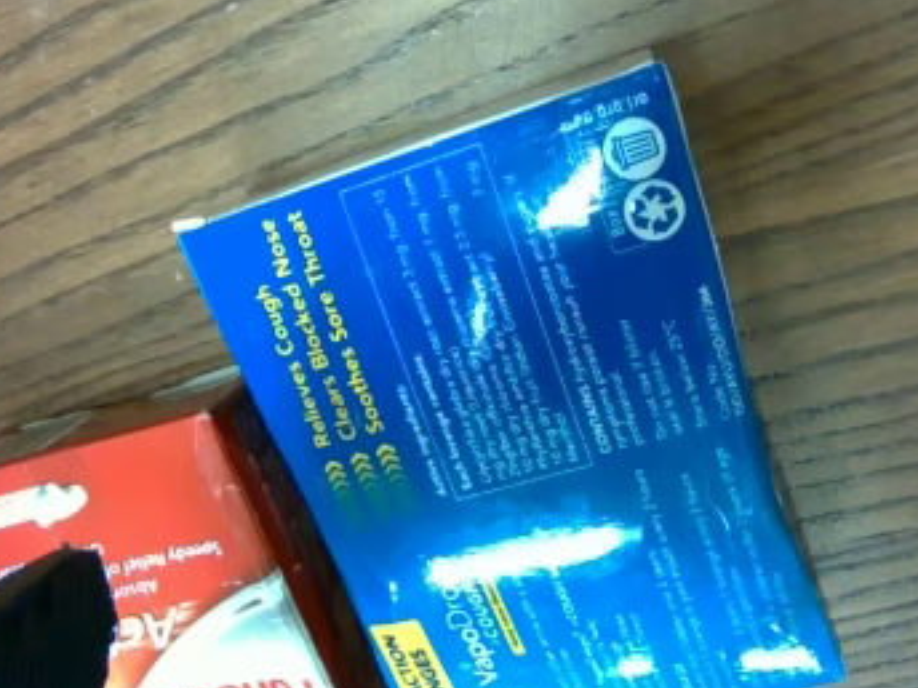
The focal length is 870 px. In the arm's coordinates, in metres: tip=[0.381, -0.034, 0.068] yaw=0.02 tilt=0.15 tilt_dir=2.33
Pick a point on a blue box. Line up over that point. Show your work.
Blue box: at (519, 409)
Where the gripper would land: (539, 421)
Error right in the image ≈ -0.004 m
Error up in the image ≈ 0.001 m
Image right, in the arm's axes = (cos(yaw), sin(yaw)) = (cos(0.02), sin(0.02)) = (1.000, 0.020)
Image up, in the arm's axes = (-sin(yaw), cos(yaw)) = (-0.020, 1.000)
Move = error right × image right + error up × image up = -0.004 × (1.000, 0.020) + 0.001 × (-0.020, 1.000) = (-0.004, 0.001) m
Target = tip + move = (0.381, -0.034) + (-0.004, 0.001) = (0.377, -0.033) m
Length of the move = √((-0.004)² + 0.001²) = 0.004 m
Lined up before moving (within 0.02 m)? 0.004 < 0.02, so yes
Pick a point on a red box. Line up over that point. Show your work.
Red box: at (158, 606)
Where the gripper would land: (539, 421)
Error right in the image ≈ -0.071 m
Error up in the image ≈ -0.045 m
Image right, in the arm's axes = (cos(yaw), sin(yaw)) = (cos(0.02), sin(0.02)) = (1.000, 0.020)
Image up, in the arm's axes = (-sin(yaw), cos(yaw)) = (-0.020, 1.000)
Move = error right × image right + error up × image up = -0.071 × (1.000, 0.020) + (-0.045) × (-0.020, 1.000) = (-0.070, -0.046) m
Target = tip + move = (0.381, -0.034) + (-0.070, -0.046) = (0.311, -0.080) m
Length of the move = √((-0.070)² + (-0.046)²) = 0.084 m
Lined up before moving (within 0.02 m)? 0.084 ≥ 0.02, so no
